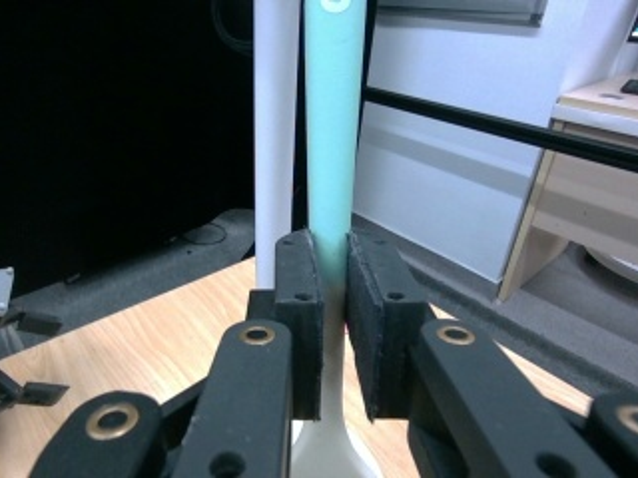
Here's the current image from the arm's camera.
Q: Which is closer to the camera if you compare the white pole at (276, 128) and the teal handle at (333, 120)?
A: teal handle
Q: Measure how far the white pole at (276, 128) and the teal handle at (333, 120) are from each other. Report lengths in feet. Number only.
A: 0.4
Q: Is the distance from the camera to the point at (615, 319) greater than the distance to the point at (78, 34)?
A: Yes.
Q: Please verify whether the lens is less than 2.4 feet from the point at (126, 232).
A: No.
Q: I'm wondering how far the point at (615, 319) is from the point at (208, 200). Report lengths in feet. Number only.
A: 5.2
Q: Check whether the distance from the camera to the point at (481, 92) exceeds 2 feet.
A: Yes.
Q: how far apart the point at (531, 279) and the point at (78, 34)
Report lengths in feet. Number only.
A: 5.9
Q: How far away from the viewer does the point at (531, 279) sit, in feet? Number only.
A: 5.9
